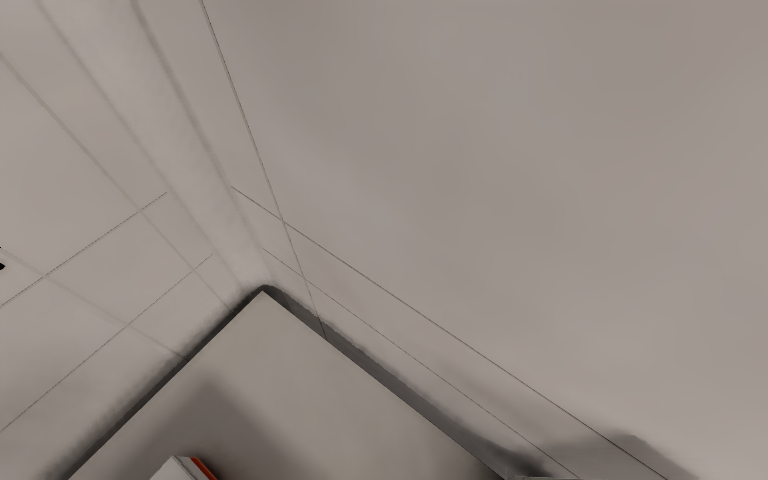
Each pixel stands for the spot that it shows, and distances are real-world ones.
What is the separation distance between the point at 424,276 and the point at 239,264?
0.479 metres

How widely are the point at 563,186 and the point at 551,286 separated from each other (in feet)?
0.264

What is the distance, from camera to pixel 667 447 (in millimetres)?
267

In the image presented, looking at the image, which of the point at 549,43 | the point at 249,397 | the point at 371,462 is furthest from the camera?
the point at 249,397

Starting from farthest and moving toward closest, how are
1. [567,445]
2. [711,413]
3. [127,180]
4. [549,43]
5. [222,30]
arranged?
[127,180] > [567,445] > [222,30] > [711,413] > [549,43]

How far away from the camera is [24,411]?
1.516 ft

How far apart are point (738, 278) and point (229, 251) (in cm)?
65.0

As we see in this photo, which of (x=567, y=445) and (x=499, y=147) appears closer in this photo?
(x=499, y=147)

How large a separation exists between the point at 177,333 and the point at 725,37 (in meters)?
0.753

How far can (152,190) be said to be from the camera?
1.486 feet

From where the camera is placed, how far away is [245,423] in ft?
1.964

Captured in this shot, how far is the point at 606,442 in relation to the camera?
323 millimetres

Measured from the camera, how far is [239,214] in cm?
54.6

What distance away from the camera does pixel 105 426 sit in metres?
0.603

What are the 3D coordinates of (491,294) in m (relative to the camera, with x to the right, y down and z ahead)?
(0.084, 0.042, 0.270)

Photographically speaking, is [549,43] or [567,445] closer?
[549,43]

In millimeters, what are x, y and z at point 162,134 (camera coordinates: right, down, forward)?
(-268, -128, 418)

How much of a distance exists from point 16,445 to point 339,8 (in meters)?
0.700

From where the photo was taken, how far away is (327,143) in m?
0.264

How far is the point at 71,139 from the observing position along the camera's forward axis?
0.353m

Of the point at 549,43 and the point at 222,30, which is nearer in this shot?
the point at 549,43

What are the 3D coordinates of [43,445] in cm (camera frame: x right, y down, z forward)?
(-50.8, 30.7, 51.6)

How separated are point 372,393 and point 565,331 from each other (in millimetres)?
465
